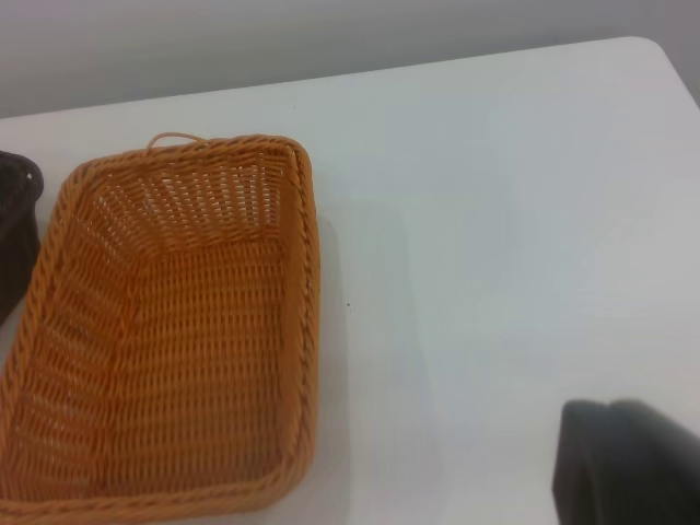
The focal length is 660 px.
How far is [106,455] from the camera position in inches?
17.45

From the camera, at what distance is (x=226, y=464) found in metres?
0.432

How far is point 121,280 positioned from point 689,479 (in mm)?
484

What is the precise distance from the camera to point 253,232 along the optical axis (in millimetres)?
549

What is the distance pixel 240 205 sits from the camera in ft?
1.755

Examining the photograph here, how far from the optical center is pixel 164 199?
52.6 centimetres

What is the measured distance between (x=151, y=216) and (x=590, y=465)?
47.5 cm

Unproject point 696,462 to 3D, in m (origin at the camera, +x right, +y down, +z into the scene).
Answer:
(0.053, 0.029, 0.101)

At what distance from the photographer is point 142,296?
521 millimetres

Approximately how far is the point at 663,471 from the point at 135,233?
0.493 meters

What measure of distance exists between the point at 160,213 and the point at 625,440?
47.4cm

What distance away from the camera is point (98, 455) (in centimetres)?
44.1

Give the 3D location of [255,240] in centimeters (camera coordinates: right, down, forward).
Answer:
(-7.3, -2.3, 55.0)

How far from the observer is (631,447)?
0.104m
